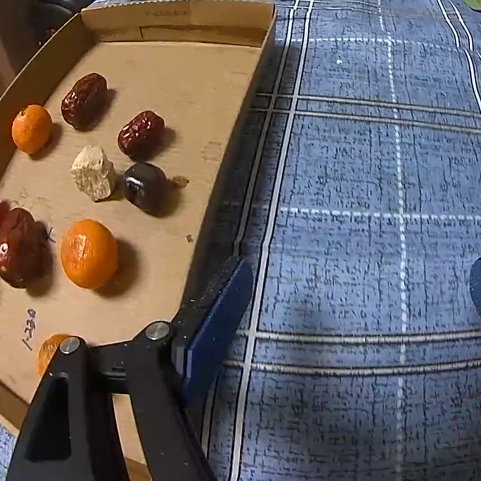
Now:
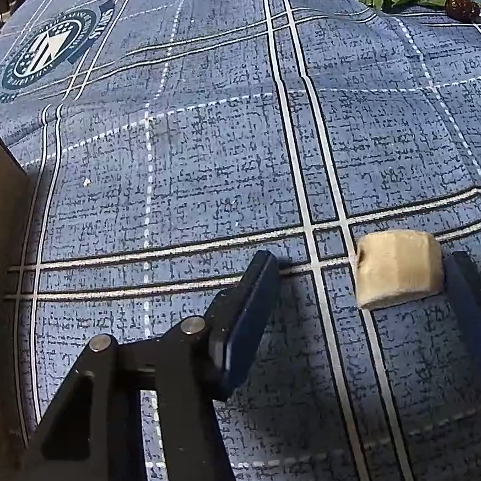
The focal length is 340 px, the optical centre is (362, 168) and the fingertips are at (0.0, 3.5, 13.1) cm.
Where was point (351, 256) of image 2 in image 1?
out of view
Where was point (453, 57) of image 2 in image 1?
out of view
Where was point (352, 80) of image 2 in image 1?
out of view
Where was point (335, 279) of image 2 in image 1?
out of view
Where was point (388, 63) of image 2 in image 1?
out of view
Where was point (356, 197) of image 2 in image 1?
out of view
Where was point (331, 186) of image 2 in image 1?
out of view
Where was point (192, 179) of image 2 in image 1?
[418, 78]
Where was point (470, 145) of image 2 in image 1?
out of view
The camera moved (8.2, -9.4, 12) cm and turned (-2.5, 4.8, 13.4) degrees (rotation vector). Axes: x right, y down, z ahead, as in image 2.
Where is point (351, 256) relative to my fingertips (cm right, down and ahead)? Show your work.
In image 1: out of view, so can't triangulate
Estimated depth ≈ 12.9 cm
Right of the camera = (x - centre x) × depth / focal length = (351 - 362) × 12.9 / 340 = -0.4 cm
Down from the camera = (y - centre y) × depth / focal length = (256 - 168) × 12.9 / 340 = 3.3 cm
From the fingertips = (right, down, depth) - fingertips = (-0.4, 3.3, 12.9) - (0.0, 3.5, 13.1) = (-0.4, -0.2, -0.2) cm
Between the fingers? yes
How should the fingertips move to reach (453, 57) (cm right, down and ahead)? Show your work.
In image 1: out of view, so can't triangulate
Estimated depth ≈ 19.1 cm
Right of the camera ≈ 5.5 cm
Down from the camera ≈ -6.7 cm
From the fingertips = (right, down, depth) - fingertips = (5.5, -6.7, 19.1) - (0.0, 3.5, 13.1) = (5.5, -10.2, 6.0) cm
Between the fingers? no
